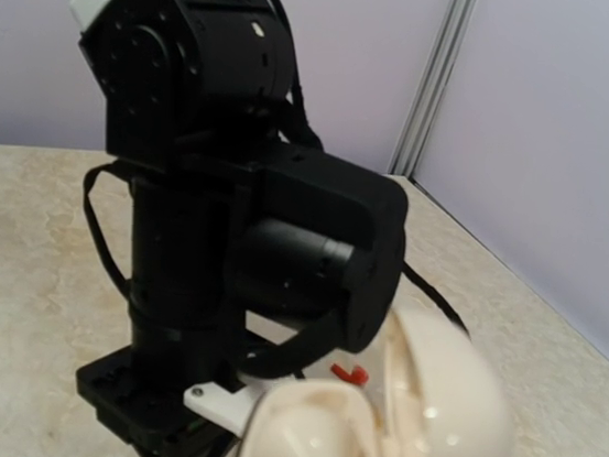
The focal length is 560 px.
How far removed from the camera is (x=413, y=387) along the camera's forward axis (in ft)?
0.29

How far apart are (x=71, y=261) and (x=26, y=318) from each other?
3.62 inches

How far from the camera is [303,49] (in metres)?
0.83

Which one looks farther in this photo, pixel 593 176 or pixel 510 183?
pixel 510 183

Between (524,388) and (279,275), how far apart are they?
1.347 ft

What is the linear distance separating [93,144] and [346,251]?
660mm

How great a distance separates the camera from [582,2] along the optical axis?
2.268ft

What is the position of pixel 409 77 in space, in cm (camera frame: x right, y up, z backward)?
(17.9, 25.8, -93.7)

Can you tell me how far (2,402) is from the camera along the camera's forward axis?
344 mm

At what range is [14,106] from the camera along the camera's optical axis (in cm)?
69.0

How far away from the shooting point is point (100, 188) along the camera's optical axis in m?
0.64

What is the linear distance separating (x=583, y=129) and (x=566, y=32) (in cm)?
14.2

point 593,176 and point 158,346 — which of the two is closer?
point 158,346

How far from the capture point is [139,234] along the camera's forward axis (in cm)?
24.8

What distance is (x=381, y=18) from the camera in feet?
2.79

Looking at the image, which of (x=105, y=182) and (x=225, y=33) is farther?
(x=105, y=182)

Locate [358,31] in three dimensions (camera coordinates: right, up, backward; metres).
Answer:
(0.085, 0.308, -0.848)
